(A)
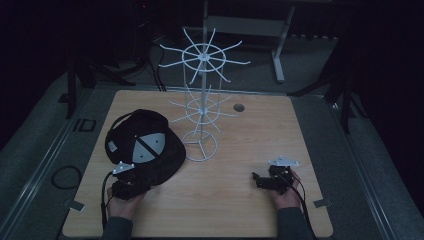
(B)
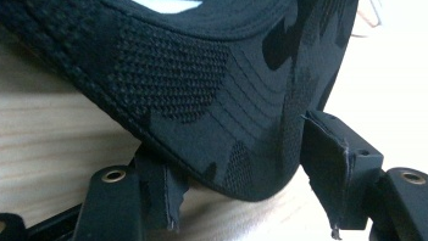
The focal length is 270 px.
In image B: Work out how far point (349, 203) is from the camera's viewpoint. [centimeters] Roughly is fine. About 7 centimeters
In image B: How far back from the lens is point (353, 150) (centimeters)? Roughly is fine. About 7 centimeters
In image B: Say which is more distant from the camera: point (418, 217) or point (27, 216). Point (27, 216)
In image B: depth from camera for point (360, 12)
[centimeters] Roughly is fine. About 23 centimeters
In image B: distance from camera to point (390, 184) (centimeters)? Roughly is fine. About 6 centimeters
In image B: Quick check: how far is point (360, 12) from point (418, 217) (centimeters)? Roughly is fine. About 23 centimeters
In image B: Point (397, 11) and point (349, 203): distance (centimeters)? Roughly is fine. About 27 centimeters
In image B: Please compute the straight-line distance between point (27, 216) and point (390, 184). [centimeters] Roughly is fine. About 11 centimeters
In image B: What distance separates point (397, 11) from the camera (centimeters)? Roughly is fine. About 26 centimeters
